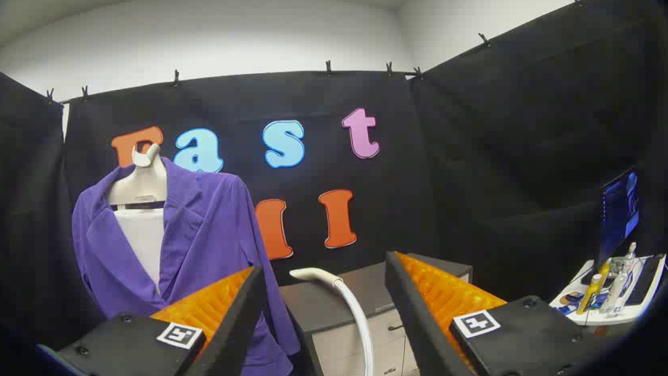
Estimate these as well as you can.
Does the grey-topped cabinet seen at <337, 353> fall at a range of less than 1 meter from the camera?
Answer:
yes
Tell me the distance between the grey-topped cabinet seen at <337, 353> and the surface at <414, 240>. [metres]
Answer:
0.99 meters
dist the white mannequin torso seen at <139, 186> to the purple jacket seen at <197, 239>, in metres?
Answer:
0.19 meters
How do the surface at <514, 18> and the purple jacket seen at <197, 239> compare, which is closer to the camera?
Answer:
the purple jacket seen at <197, 239>
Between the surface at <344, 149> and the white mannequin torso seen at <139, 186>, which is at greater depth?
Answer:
the surface at <344, 149>
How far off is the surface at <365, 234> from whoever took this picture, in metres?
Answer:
1.35 meters
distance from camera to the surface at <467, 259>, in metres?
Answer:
1.36 meters
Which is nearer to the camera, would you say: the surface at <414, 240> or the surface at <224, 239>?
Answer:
the surface at <224, 239>
